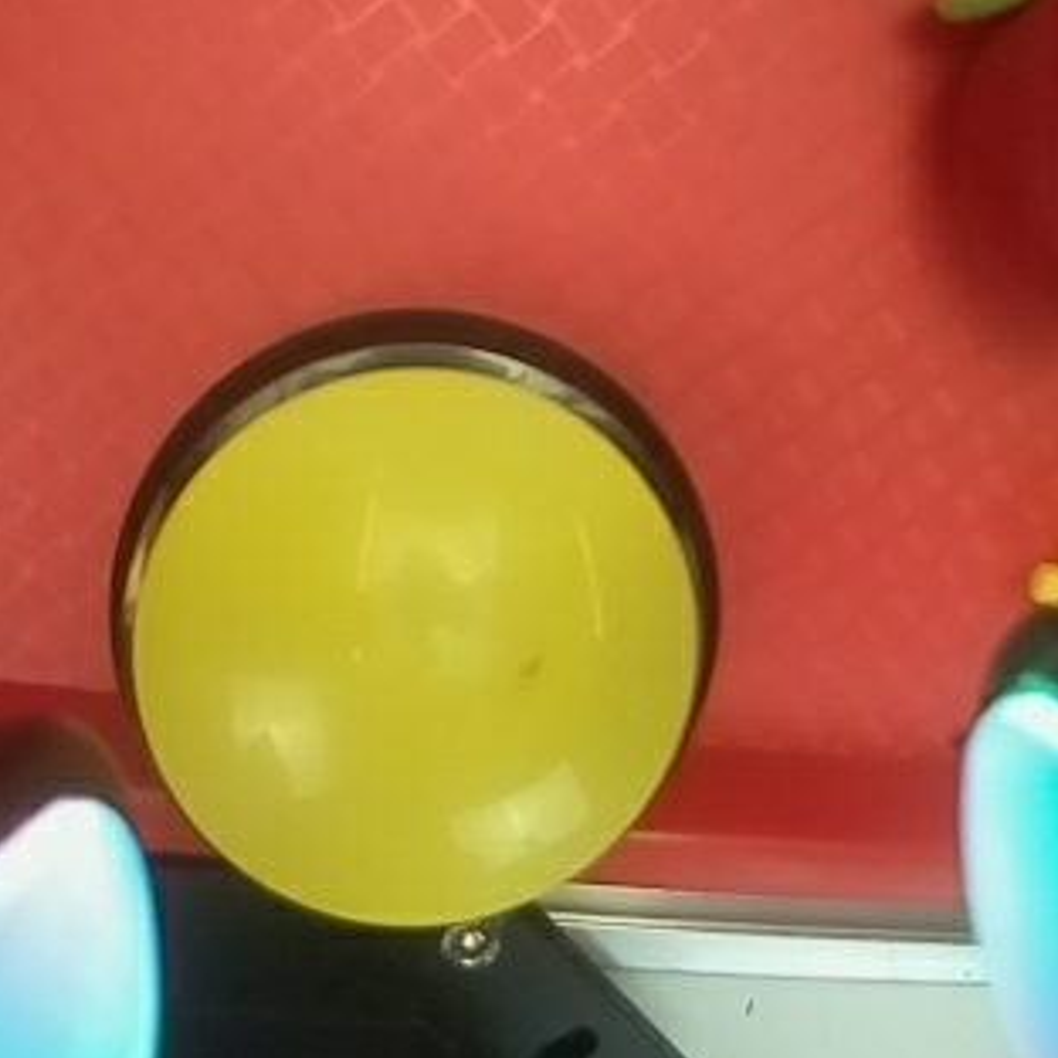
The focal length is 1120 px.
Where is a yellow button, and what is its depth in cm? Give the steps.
Position in the image: (418, 608)
Edges: (215, 846), (615, 445)
Size in pixels = √((615 − 215)² + (846 − 445)²) = 566 px
Actual size ≈ 7.1 cm
Distance = focal length × actual size ÷ size in pixels = 1120 × 7.1 ÷ 566 = 14.0 cm
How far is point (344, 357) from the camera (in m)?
0.147
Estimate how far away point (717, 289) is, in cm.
17.4
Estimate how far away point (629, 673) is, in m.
0.141
